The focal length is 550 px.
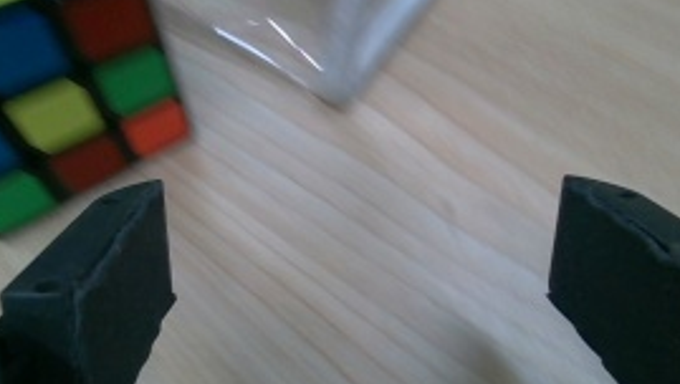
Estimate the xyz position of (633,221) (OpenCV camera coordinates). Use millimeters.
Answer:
(40, 4, 77)

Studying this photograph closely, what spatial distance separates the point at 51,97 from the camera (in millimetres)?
109

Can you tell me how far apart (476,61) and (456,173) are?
4.2cm

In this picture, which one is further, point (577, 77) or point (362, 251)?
point (577, 77)

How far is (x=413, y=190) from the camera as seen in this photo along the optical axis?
14.1 cm

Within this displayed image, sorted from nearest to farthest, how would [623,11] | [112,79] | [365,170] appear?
[112,79] → [365,170] → [623,11]

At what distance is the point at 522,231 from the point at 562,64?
6.1cm

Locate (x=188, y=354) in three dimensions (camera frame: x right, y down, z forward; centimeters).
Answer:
(-3.3, 3.5, 11.8)

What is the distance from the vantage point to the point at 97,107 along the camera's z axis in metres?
0.12

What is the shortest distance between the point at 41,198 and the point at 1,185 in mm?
11

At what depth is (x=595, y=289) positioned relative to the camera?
0.277ft

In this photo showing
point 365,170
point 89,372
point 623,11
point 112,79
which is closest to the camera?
point 89,372

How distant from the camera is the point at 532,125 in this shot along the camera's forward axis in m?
0.15

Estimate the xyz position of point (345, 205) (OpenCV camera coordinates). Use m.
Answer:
(0.001, 0.003, 0.138)

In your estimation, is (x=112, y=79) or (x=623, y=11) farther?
(x=623, y=11)

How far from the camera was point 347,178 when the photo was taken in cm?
14.2

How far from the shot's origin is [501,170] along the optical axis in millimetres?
145

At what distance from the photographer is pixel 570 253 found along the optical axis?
9.1cm

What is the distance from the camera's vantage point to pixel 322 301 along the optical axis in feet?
0.41

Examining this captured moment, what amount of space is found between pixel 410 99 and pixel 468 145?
2.1 cm

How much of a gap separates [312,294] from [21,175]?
2.74 inches

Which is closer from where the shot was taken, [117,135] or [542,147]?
[117,135]

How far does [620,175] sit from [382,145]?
6.2cm
